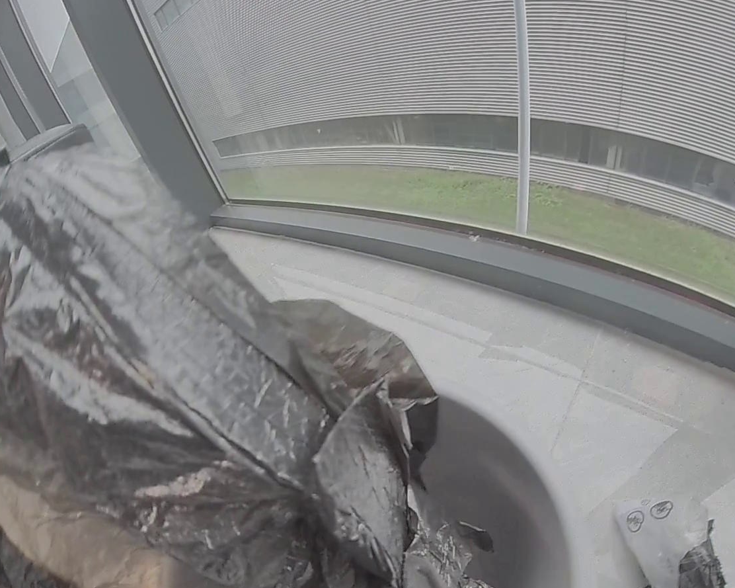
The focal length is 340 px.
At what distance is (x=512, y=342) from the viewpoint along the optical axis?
0.489 meters

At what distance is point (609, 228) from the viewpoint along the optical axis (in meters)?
0.471

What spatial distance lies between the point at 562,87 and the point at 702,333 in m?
0.391

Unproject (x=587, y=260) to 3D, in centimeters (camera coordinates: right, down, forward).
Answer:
(35.9, -7.0, 51.4)

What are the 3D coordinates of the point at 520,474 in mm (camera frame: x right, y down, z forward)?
(79, 90, 149)

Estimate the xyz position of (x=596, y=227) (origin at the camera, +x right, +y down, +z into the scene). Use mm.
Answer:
(355, -122, 485)

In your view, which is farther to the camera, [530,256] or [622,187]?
[530,256]

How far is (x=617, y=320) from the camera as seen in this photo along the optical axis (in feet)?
1.480

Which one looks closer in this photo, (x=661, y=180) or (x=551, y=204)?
(x=661, y=180)

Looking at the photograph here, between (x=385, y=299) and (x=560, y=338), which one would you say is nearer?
(x=560, y=338)

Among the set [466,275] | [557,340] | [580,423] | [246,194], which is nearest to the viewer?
[580,423]

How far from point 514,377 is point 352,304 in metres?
0.335

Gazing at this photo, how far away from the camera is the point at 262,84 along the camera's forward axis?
0.732 metres

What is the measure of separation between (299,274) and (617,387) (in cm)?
64.7

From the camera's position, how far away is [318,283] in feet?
2.386

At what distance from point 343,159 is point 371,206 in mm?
120

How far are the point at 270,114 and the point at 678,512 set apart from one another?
38.89 inches

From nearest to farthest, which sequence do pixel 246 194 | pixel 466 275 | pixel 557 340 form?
pixel 557 340
pixel 466 275
pixel 246 194

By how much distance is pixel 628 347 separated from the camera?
42.6 cm

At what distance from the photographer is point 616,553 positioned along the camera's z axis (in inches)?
9.35

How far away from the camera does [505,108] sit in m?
0.474

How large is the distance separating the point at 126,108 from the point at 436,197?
0.903m

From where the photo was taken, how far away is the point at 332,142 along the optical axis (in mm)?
731
